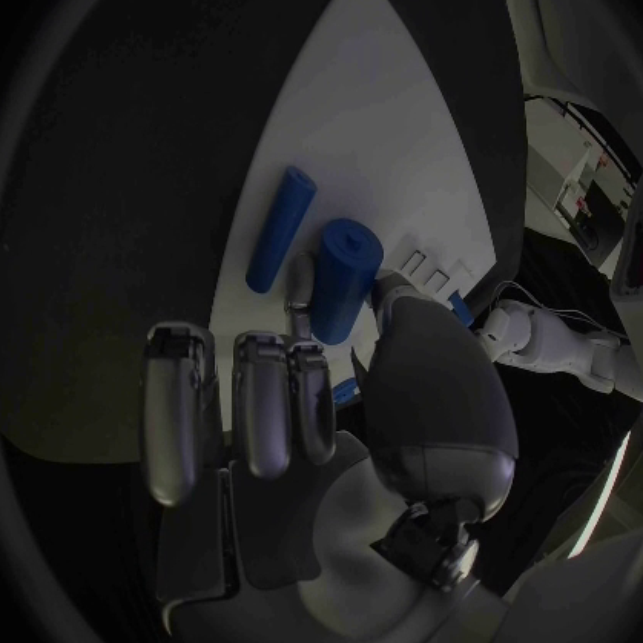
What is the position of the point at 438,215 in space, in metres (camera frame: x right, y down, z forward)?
(0.092, -0.067, 0.139)

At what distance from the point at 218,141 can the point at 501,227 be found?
0.321 meters

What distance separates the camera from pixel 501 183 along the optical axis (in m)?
0.141

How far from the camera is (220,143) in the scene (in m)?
0.062

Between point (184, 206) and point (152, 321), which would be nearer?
point (184, 206)

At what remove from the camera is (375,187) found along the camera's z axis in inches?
4.04

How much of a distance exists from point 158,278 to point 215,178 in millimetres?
53

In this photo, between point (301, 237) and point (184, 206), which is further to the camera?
point (301, 237)

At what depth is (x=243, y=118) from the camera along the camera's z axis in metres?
0.059

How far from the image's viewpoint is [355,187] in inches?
3.87

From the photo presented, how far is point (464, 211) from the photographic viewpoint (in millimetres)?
148

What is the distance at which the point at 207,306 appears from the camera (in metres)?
0.116

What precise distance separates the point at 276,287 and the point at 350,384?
0.836ft

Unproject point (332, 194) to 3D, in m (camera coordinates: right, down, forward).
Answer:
(0.005, -0.051, 0.096)

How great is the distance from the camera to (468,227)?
170 millimetres

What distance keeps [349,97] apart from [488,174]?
0.504 feet

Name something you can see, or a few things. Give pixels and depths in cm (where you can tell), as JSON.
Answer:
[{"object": "blue cylinder", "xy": [339, 278]}, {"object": "loose peg", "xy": [278, 229], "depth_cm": 7.9}]

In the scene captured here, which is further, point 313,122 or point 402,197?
point 402,197
